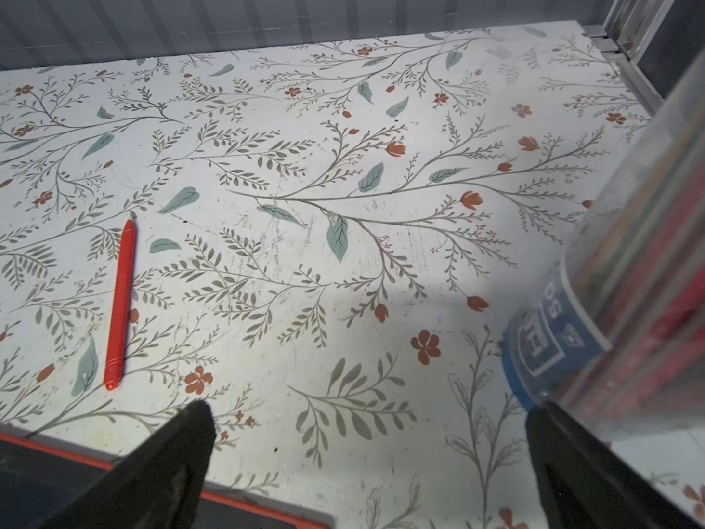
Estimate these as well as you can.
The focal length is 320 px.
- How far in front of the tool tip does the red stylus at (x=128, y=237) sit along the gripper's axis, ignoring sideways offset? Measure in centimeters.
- About 13.9 centimeters.
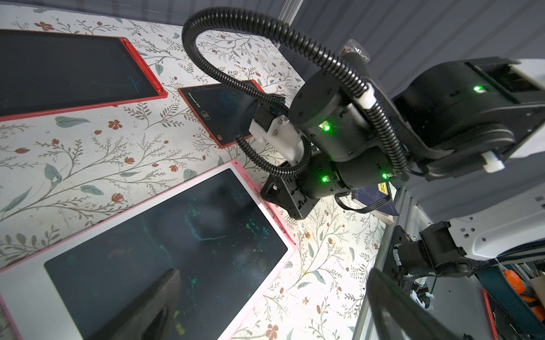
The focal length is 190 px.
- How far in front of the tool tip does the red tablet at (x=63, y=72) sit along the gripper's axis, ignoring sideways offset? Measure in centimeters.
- About 24.2 centimeters.
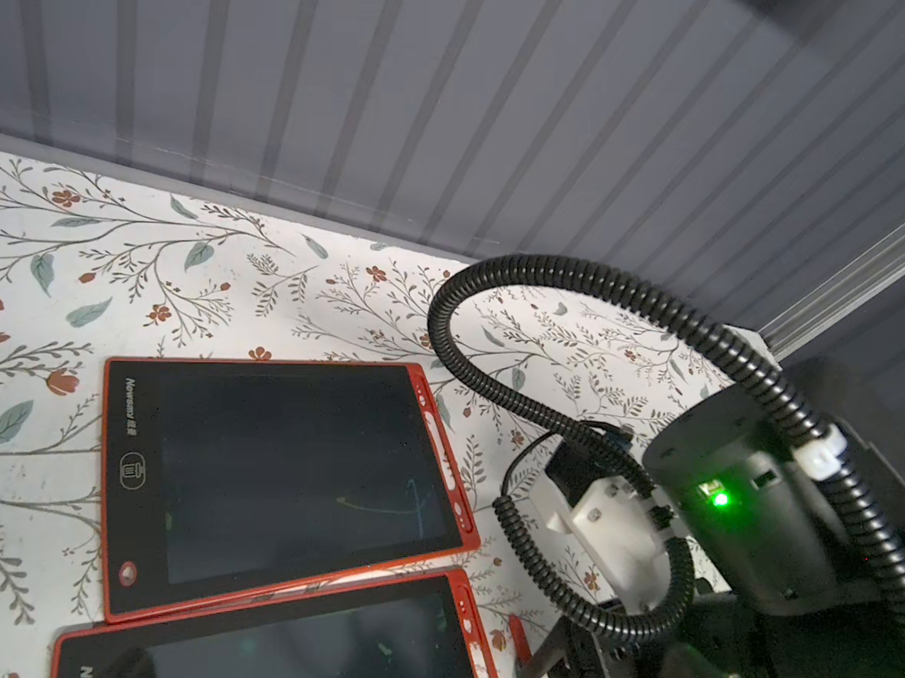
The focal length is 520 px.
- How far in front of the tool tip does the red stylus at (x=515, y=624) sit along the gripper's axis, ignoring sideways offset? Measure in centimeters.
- About 16.5 centimeters.
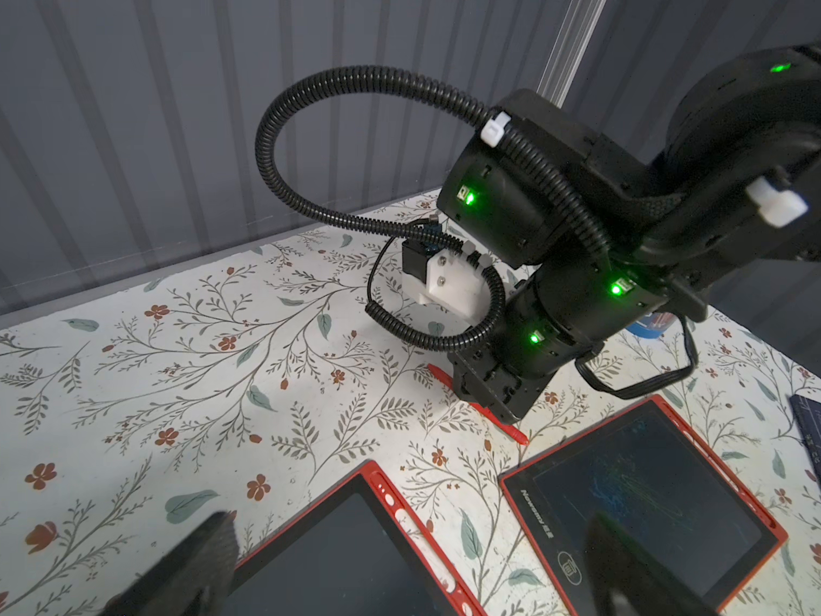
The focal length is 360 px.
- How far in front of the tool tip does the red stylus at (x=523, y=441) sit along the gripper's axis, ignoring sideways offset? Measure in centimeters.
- About 18.2 centimeters.
